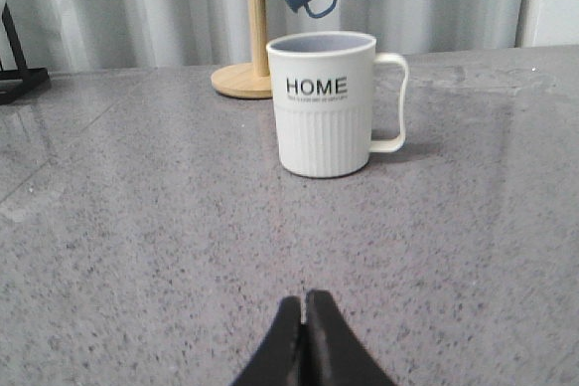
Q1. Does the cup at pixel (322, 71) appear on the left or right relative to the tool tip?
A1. Right

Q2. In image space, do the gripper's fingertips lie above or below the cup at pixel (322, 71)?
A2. Below

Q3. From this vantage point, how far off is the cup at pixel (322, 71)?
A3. 0.348 meters

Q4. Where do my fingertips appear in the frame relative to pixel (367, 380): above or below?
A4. Above

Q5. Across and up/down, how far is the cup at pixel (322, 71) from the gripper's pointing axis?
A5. Right: 0.012 meters / up: 0.032 meters

